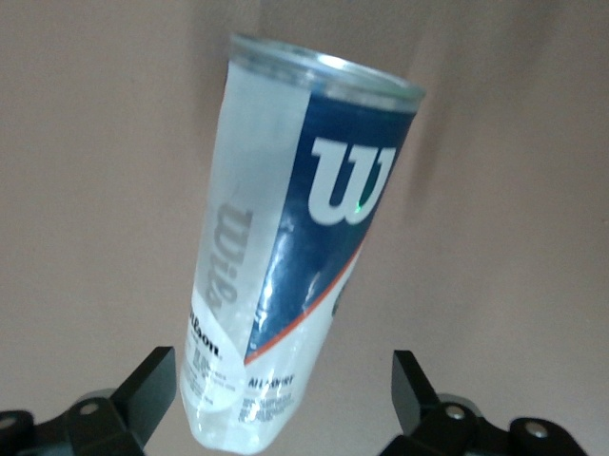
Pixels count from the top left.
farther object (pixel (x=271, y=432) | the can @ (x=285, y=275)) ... pixel (x=271, y=432)
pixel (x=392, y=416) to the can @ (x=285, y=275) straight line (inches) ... 8.4
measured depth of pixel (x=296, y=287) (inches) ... 5.8
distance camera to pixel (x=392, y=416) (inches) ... 11.5
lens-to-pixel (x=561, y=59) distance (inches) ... 6.6
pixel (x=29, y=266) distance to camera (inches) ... 9.6
